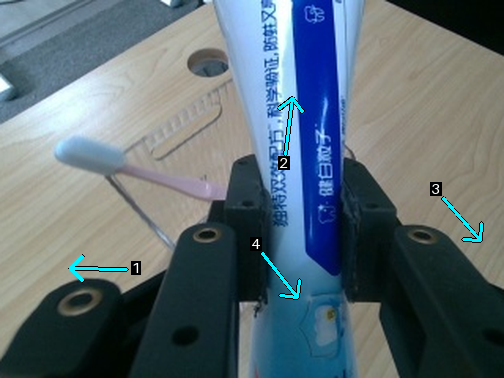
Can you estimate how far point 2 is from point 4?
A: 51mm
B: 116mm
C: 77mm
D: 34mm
A
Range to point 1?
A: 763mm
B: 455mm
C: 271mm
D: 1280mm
C
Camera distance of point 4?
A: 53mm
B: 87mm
B
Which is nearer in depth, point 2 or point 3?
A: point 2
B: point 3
A
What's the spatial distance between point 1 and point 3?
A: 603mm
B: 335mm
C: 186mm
B
